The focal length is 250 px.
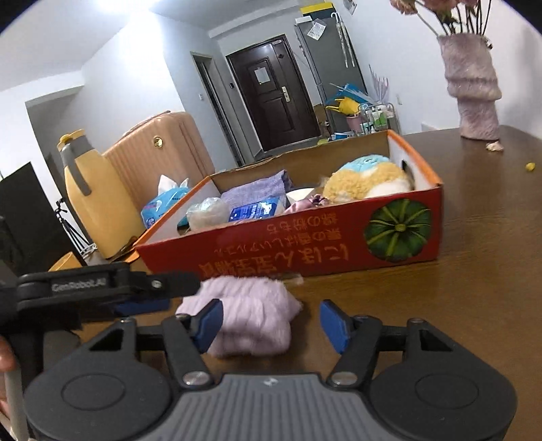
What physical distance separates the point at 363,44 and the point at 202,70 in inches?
92.93

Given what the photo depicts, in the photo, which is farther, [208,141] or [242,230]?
[208,141]

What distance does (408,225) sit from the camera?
17.3 cm

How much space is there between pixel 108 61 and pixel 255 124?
2885mm

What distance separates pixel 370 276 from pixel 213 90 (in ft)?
12.840

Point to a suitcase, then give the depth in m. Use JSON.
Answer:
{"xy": [152, 152], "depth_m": 0.511}

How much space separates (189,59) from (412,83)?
112.47 inches

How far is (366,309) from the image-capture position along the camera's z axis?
17.7cm

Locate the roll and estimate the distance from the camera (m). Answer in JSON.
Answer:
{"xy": [250, 311], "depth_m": 0.173}

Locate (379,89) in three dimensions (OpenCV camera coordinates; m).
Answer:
(0.942, -1.368, 1.772)

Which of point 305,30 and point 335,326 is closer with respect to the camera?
point 335,326

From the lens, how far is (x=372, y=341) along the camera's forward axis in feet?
0.248

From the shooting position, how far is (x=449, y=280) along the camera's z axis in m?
0.164

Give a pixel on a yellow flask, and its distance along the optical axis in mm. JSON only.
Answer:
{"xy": [88, 203], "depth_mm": 431}

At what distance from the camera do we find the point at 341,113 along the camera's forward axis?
2.397 m

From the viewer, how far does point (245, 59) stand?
361.0 cm

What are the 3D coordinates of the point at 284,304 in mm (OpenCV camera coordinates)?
(9, 43, 180)

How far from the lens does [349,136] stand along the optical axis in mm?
2454

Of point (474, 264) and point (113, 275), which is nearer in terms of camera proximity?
point (113, 275)

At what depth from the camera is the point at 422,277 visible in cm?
17.8

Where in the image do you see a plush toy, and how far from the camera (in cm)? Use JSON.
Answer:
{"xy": [366, 176], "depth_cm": 24.3}
